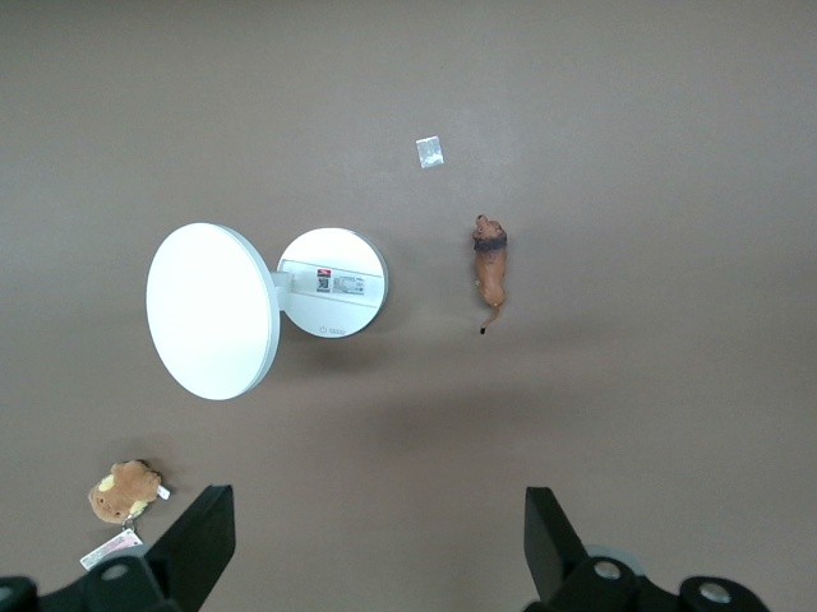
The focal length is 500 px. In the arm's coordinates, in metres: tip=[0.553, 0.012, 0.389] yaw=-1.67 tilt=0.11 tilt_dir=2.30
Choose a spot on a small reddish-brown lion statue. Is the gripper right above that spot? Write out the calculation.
Small reddish-brown lion statue: pixel (489, 236)
Going straight down, the gripper lands at: (430, 305)
Offset right in the image: about 0.061 m
Offset up in the image: about 0.077 m
Image right, in the arm's axes = (cos(yaw), sin(yaw)) = (cos(-1.67), sin(-1.67)) = (-0.099, -0.995)
Image up, in the arm's axes = (-sin(yaw), cos(yaw)) = (0.995, -0.099)
Move = offset right * image right + offset up * image up = 0.061 * (-0.099, -0.995) + 0.077 * (0.995, -0.099) = (0.071, -0.068) m
Target = tip + move = (0.553, 0.012) + (0.071, -0.068) = (0.624, -0.056) m
Length of the move = sqrt(0.071^2 + (-0.068)^2) = 0.098 m
Lined up (within 0.02 m)? 0.098 >= 0.02, so no
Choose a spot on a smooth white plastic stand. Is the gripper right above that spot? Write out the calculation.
Smooth white plastic stand: pixel (213, 298)
Going straight down, the gripper lands at: (430, 305)
Offset right in the image: about -0.129 m
Offset up in the image: about 0.045 m
Image right, in the arm's axes = (cos(yaw), sin(yaw)) = (cos(-1.67), sin(-1.67)) = (-0.099, -0.995)
Image up, in the arm's axes = (-sin(yaw), cos(yaw)) = (0.995, -0.099)
Move = offset right * image right + offset up * image up = -0.129 * (-0.099, -0.995) + 0.045 * (0.995, -0.099) = (0.058, 0.124) m
Target = tip + move = (0.553, 0.012) + (0.058, 0.124) = (0.611, 0.136) m
Length of the move = sqrt(0.058^2 + 0.124^2) = 0.137 m
Lined up (within 0.02 m)? 0.137 >= 0.02, so no
